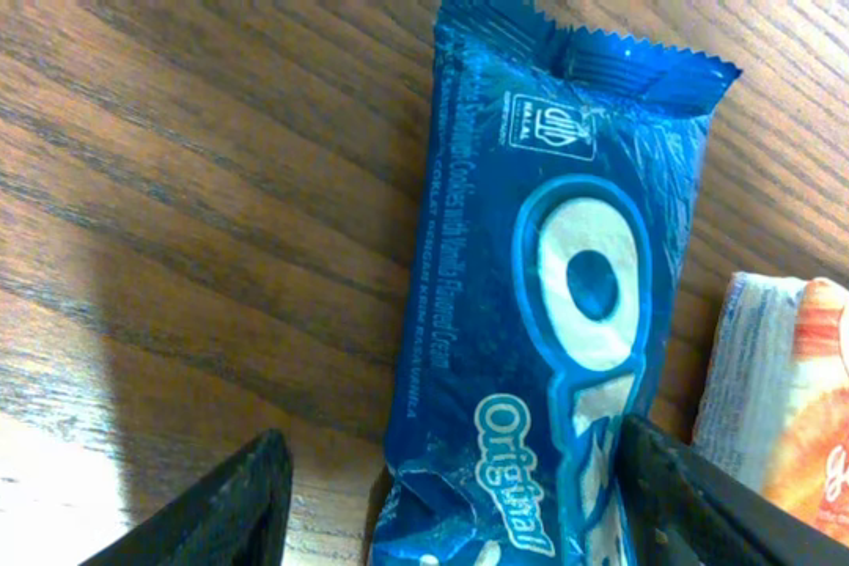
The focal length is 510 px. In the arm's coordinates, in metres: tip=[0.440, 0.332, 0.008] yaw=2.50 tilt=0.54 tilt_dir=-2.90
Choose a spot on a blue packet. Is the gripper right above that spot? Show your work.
Blue packet: pixel (573, 109)
Where the gripper would land: (436, 468)
Error right in the image ≈ 0.017 m
Error up in the image ≈ 0.064 m
Image right, in the arm's axes = (cos(yaw), sin(yaw)) = (cos(2.50), sin(2.50)) = (-0.801, 0.598)
Image up, in the arm's axes = (-sin(yaw), cos(yaw)) = (-0.598, -0.801)
Move = error right × image right + error up × image up = 0.017 × (-0.801, 0.598) + 0.064 × (-0.598, -0.801) = (-0.052, -0.041) m
Target = tip + move = (0.440, 0.332) + (-0.052, -0.041) = (0.388, 0.291) m
Distance to move = √((-0.052)² + (-0.041)²) = 0.066 m
Lined up (within 0.02 m)? 0.066 ≥ 0.02, so no
